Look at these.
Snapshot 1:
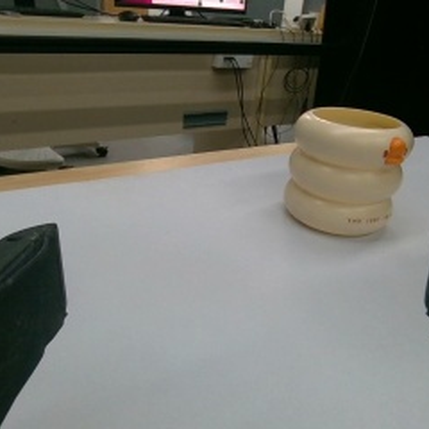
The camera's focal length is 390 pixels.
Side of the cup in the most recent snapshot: right.
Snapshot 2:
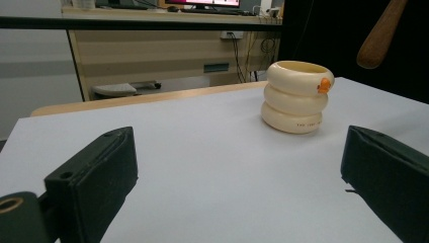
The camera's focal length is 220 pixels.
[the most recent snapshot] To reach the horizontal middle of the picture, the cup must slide left.
